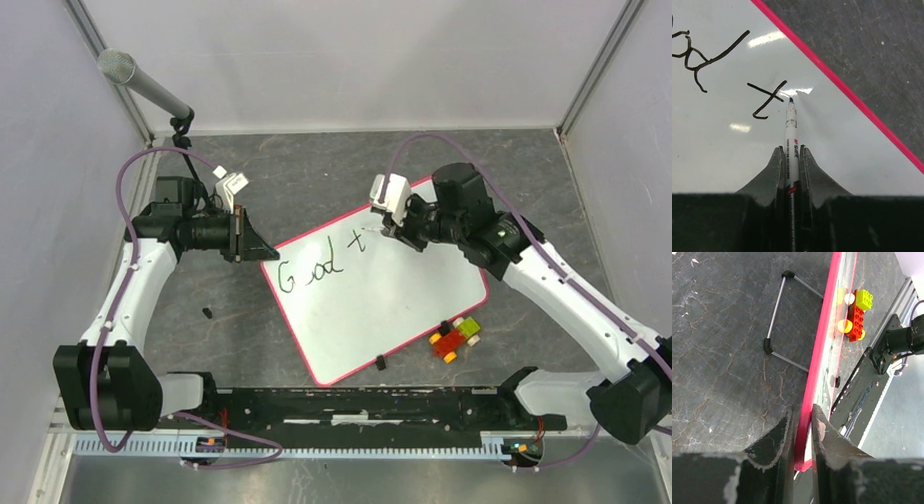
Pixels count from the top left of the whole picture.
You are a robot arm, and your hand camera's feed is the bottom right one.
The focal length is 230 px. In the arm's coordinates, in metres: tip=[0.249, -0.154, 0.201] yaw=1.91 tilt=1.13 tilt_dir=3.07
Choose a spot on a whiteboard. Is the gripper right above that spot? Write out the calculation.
Whiteboard: pixel (823, 333)
Where the gripper would land: (705, 407)
Gap right in the image ~ 0.000 m
Gap up in the image ~ 0.046 m
Image right, in the arm's axes = (cos(yaw), sin(yaw)) = (cos(1.91), sin(1.91)) = (-0.333, 0.943)
Image up, in the arm's axes = (-sin(yaw), cos(yaw)) = (-0.943, -0.333)
Move = gap right * image right + gap up * image up = 0.000 * (-0.333, 0.943) + 0.046 * (-0.943, -0.333) = (-0.043, -0.015) m
Goal = tip + move = (0.249, -0.154) + (-0.043, -0.015) = (0.206, -0.169) m
Distance to move = sqrt((-0.043)**2 + (-0.015)**2) = 0.046 m
Lined up (within 0.02 m)? 0.046 >= 0.02, so no
